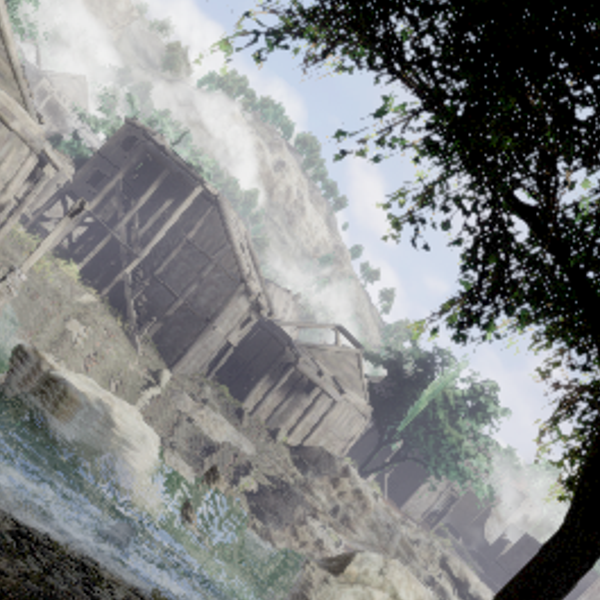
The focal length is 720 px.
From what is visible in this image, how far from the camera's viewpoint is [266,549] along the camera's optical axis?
28546 mm

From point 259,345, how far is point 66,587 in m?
43.1

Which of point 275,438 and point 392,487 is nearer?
point 275,438

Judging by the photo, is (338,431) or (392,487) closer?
(338,431)

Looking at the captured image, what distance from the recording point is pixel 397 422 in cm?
5717

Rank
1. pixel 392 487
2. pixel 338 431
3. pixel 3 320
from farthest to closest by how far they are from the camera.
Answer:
pixel 392 487 > pixel 338 431 > pixel 3 320

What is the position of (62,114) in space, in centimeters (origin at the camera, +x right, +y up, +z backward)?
(-2612, 1954, -8119)

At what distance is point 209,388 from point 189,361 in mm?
2203

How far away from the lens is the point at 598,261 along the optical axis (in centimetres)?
654

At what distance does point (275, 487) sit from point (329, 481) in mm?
6594

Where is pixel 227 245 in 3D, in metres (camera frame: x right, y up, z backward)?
(-4.26, 2.79, -42.29)

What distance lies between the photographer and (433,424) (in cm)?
5677

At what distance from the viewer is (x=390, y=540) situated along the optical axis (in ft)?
149

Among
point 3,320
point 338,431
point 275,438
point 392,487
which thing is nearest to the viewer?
point 3,320

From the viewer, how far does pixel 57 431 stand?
19491 millimetres

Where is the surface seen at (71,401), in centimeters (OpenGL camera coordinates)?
(-654, -296, -1993)

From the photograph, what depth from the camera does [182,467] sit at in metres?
29.7

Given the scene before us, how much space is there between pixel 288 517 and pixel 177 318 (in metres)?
12.9

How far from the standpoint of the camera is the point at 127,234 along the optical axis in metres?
43.8

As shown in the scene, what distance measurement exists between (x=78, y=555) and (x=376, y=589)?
15485mm

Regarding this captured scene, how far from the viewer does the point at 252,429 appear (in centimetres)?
4375

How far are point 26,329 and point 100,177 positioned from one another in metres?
18.0
